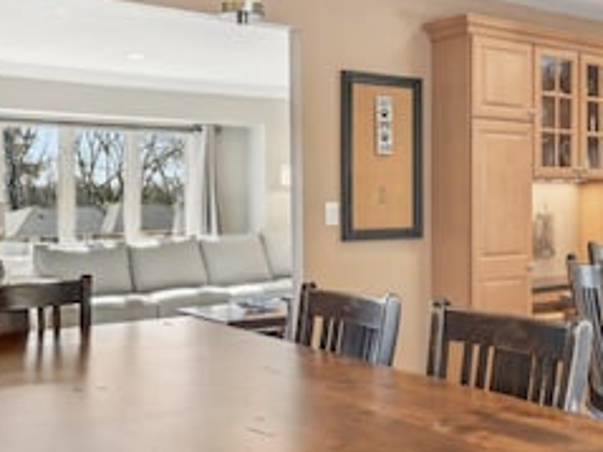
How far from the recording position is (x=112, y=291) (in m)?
7.66

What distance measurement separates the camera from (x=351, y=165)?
4115 millimetres

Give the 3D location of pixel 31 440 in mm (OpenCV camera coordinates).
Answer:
(-417, 343, 1500)

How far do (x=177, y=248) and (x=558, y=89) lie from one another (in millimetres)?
4485

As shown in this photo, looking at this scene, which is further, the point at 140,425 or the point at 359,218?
the point at 359,218

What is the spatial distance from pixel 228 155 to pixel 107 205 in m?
1.32

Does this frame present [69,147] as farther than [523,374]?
Yes

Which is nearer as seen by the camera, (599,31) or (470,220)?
(470,220)

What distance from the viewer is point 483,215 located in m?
4.14

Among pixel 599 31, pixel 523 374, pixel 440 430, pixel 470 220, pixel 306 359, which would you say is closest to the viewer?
pixel 440 430

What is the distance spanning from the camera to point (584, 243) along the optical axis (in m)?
4.88

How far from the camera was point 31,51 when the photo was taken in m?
7.26

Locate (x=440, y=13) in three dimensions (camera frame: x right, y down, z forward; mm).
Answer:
(735, -1123, 4376)

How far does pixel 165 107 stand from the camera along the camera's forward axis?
879 cm

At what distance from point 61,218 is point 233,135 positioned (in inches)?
73.7

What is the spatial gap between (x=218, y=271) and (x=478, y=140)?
4.43 meters

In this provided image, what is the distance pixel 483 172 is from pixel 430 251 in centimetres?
52

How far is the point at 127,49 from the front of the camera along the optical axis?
696 cm

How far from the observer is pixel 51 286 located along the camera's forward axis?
2826 millimetres

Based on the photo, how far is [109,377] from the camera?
78.7 inches

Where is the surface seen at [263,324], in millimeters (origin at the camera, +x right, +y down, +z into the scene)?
(-192, 579, 5191)

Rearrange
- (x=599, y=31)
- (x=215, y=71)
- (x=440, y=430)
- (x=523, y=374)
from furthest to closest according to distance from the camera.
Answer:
(x=215, y=71), (x=599, y=31), (x=523, y=374), (x=440, y=430)

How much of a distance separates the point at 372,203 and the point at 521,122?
89 centimetres
